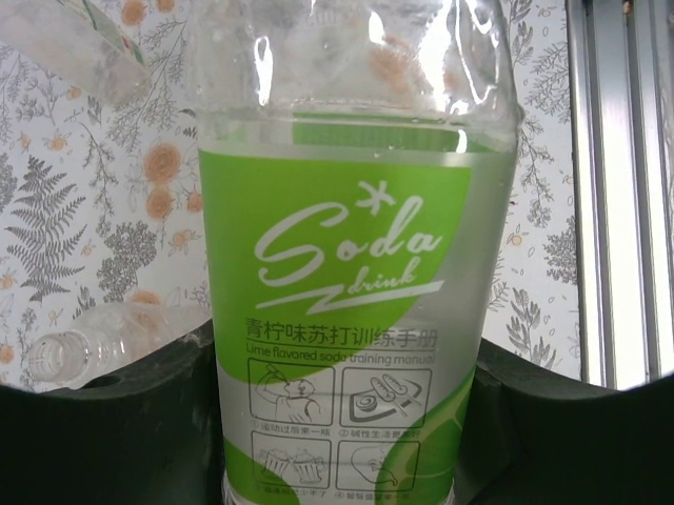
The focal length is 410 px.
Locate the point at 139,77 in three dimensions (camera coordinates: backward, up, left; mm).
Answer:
(-412, 177, 195)

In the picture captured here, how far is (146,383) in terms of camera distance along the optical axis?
73 mm

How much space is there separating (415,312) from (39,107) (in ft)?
1.747

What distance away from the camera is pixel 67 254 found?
0.417 m

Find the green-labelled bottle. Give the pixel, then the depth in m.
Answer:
[348,316], 0.069 m

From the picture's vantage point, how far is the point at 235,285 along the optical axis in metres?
0.072

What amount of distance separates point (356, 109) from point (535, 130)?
32.7 centimetres

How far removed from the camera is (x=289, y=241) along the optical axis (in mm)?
67

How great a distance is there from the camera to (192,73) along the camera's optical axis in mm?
413

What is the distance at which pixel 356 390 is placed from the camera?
2.84 inches

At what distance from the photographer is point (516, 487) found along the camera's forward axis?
69 mm

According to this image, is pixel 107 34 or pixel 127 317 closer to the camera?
pixel 127 317

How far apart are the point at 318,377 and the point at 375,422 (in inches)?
0.55

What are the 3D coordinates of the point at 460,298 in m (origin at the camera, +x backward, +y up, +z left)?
(-0.073, -0.008, -0.023)

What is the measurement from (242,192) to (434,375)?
0.047m

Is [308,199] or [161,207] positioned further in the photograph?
[161,207]

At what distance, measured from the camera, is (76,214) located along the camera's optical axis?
0.421m

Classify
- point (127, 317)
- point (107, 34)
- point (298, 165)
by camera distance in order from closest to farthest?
point (298, 165) → point (127, 317) → point (107, 34)
